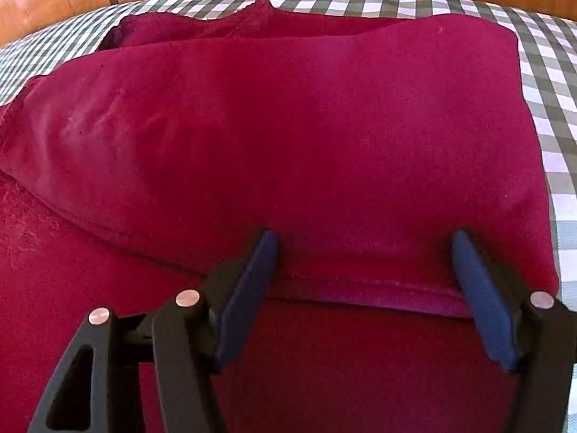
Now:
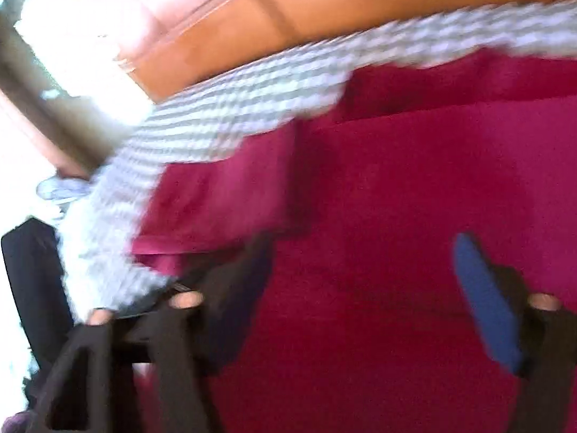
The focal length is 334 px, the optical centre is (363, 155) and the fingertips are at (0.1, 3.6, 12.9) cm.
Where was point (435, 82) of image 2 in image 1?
[201, 28]
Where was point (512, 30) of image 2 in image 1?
out of view
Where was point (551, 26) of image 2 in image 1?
out of view
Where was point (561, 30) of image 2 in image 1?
[346, 0]
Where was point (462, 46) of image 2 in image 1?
[243, 5]
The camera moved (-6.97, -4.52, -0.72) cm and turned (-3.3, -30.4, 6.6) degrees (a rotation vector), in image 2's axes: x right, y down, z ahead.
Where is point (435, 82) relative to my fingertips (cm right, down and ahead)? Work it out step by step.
Match in image 1: (201, 28)
Lens distortion: too large to triangulate
Estimated depth ≈ 25.4 cm
Right of the camera ≈ 5.7 cm
Down from the camera ≈ -5.8 cm
From the fingertips = (right, down, depth) - fingertips = (5.7, -5.8, 25.4) - (0.1, 3.6, 12.9) = (5.6, -9.4, 12.5) cm
Between the fingers? no
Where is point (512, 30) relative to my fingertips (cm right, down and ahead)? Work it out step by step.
Match in image 1: out of view, so can't triangulate
Estimated depth ≈ 27.4 cm
Right of the camera ≈ 14.0 cm
Down from the camera ≈ -11.7 cm
From the fingertips = (right, down, depth) - fingertips = (14.0, -11.7, 27.4) - (0.1, 3.6, 12.9) = (13.9, -15.3, 14.5) cm
Between the fingers? no
